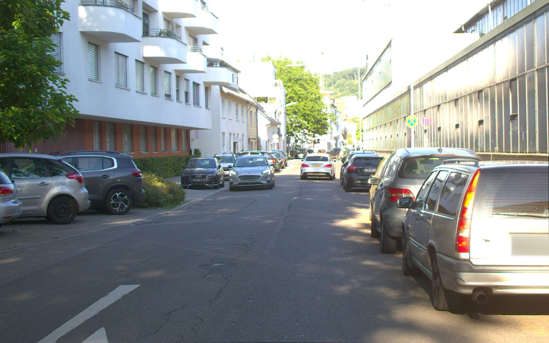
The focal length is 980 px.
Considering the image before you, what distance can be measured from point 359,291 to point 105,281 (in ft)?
10.2

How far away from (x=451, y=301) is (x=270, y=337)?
198 centimetres

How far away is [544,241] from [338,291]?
278 centimetres

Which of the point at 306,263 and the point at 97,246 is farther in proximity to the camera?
the point at 97,246

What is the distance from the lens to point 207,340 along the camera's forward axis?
7.70 meters

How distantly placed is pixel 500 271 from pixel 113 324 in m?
3.37

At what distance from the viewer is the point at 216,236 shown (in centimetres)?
1752

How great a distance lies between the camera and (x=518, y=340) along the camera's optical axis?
786cm

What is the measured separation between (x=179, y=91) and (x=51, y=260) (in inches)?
1673

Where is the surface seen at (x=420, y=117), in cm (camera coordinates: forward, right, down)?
(4769, 718, -242)

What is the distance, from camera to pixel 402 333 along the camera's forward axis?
8.06m

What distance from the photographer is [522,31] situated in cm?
2469

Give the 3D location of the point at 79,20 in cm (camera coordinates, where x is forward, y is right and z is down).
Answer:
(3680, -727, -550)

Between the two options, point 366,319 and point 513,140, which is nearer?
point 366,319

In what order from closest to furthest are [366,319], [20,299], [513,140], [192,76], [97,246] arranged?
[366,319]
[20,299]
[97,246]
[513,140]
[192,76]

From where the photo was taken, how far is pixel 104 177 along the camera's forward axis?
84.1 feet

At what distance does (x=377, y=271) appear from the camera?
40.3ft

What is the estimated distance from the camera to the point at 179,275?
12083mm

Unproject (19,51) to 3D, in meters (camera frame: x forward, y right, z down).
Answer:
(28.41, -7.34, -3.37)

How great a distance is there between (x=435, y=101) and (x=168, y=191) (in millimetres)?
18317

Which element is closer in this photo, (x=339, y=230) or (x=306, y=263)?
(x=306, y=263)

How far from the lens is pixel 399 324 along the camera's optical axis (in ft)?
28.4

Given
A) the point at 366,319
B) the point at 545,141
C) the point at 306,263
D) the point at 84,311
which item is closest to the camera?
the point at 366,319
